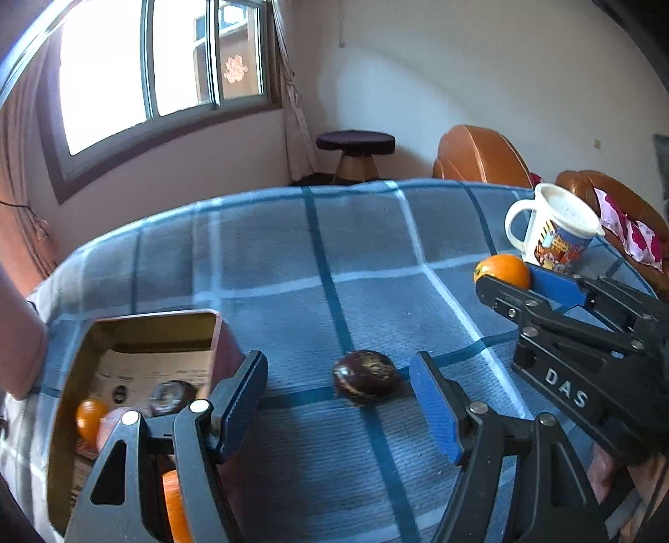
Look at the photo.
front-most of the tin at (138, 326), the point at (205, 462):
The point at (205, 462).
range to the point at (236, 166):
150 cm.
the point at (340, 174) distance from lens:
191 cm.
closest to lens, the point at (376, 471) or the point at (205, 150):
The point at (376, 471).
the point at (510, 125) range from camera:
156 cm.
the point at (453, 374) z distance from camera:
17 cm.
